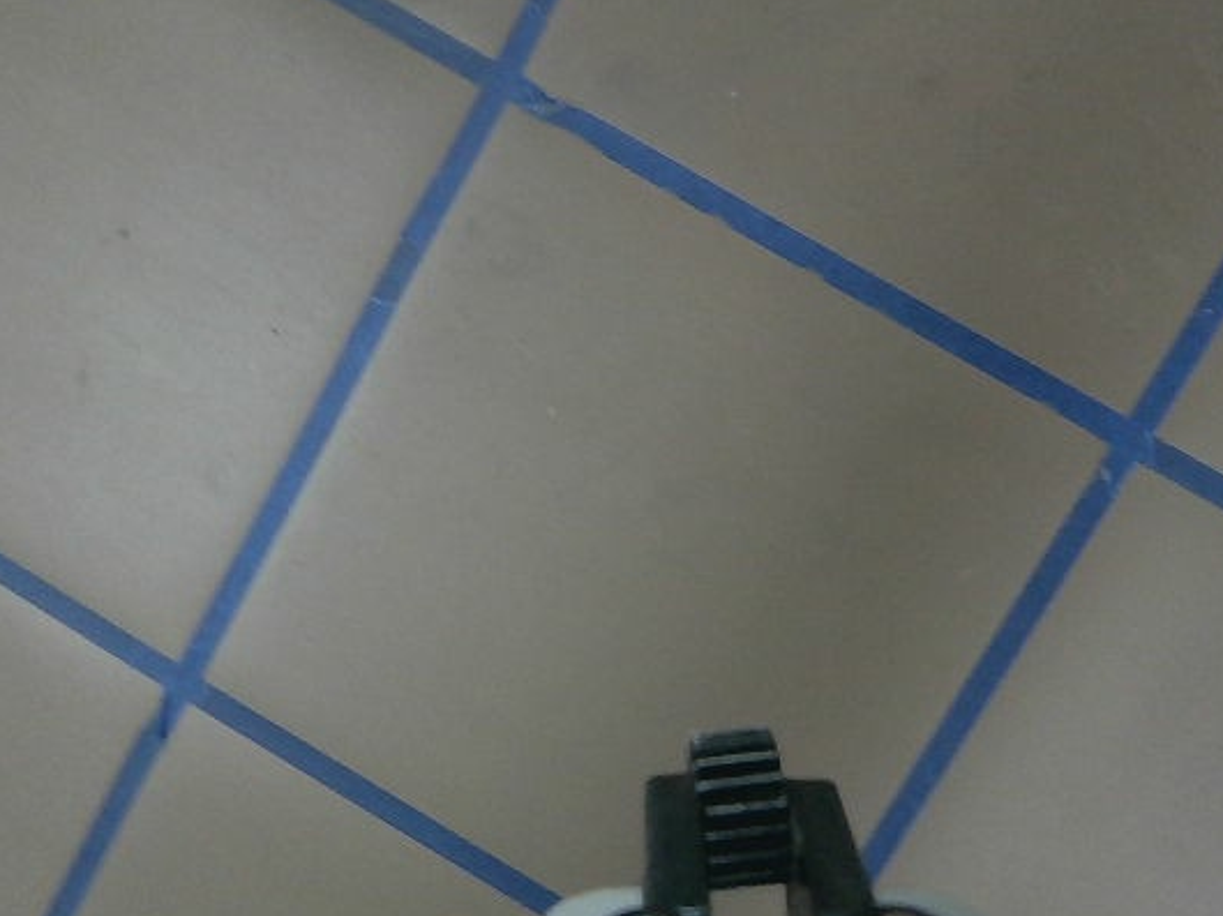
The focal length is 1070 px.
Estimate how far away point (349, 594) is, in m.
0.381
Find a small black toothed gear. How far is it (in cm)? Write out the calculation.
Location: (732, 762)
Opposite edges: (733, 730), (751, 884)
Size in the image = √((751 − 733)² + (884 − 730)²) = 155 px
Real size ≈ 2.2 cm
Depth = focal length × real size / size in the image = 1070 × 2.2 / 155 = 15.2 cm
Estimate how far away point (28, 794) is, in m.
0.399
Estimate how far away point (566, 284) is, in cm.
36.5
